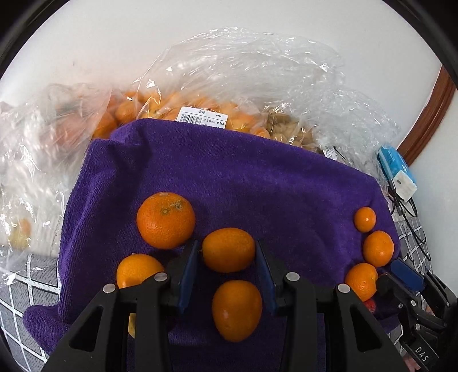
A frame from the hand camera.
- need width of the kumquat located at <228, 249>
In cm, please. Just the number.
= 3.5
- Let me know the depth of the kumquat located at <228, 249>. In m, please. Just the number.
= 0.105
